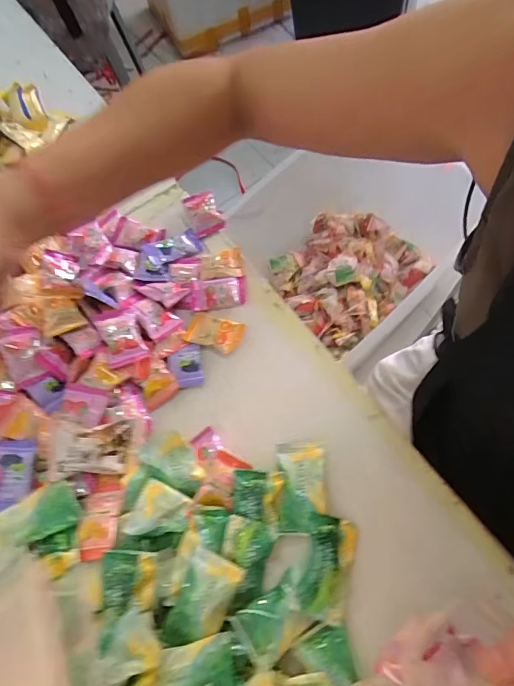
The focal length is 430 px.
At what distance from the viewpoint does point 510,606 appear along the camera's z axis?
0.312 m

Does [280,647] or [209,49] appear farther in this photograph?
[209,49]

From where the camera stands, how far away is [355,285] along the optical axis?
1129mm

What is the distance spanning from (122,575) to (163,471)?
7.5 centimetres

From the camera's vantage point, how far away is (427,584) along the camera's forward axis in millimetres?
328

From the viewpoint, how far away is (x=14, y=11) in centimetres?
69.5

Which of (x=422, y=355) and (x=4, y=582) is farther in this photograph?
(x=422, y=355)

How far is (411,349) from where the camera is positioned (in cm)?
59.9

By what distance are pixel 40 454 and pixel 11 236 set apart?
0.186 meters

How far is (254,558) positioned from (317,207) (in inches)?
42.67

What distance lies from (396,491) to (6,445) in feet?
1.067

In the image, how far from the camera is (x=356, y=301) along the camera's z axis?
3.643ft

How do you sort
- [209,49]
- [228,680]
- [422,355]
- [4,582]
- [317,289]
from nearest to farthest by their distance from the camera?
[228,680] → [4,582] → [422,355] → [317,289] → [209,49]

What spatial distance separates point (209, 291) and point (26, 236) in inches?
7.02

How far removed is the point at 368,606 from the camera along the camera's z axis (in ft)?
1.063

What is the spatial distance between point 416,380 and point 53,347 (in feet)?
1.434

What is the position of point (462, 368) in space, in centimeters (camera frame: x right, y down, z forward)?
(23.3, 2.8, 47.5)

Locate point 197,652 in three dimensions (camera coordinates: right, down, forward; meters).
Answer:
(-0.039, 0.211, 0.306)

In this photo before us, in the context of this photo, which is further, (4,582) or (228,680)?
(4,582)

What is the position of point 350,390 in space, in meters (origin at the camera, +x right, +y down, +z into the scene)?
(0.085, 0.042, 0.384)

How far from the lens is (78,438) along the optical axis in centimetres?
35.9

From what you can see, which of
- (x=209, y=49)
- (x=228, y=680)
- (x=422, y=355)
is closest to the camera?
(x=228, y=680)

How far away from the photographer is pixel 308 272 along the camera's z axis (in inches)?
45.95
